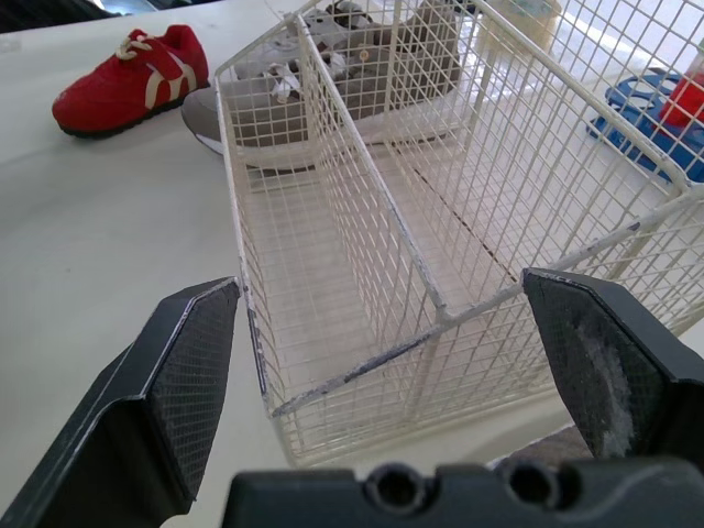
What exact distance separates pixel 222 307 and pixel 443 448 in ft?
0.557

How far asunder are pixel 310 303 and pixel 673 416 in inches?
9.99

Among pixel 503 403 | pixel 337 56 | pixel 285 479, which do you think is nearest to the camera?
pixel 285 479

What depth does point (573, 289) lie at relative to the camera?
0.260 feet

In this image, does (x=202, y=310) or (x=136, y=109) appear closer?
(x=202, y=310)

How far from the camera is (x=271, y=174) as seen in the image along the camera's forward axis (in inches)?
15.10

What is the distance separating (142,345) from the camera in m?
0.067

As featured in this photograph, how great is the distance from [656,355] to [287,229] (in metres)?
0.304

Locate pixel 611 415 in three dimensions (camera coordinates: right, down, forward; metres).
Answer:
(0.042, 0.025, 0.069)

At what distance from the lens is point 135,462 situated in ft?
0.200

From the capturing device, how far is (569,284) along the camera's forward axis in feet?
0.265

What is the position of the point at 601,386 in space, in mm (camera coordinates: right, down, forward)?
(41, 21, 71)

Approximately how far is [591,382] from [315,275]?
254mm

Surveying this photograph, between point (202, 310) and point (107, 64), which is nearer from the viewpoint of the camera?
point (202, 310)

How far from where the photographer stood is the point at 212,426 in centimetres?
8.0

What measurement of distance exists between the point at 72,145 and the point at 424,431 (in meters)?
0.416

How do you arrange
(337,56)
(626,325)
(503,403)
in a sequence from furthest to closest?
(337,56), (503,403), (626,325)

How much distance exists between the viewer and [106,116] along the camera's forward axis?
0.413 meters

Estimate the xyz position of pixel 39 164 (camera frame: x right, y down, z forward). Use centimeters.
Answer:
(-29.2, -9.0, 39.7)

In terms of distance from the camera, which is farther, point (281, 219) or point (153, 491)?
point (281, 219)

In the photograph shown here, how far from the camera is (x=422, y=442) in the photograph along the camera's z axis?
221 mm

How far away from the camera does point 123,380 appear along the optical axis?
61 mm
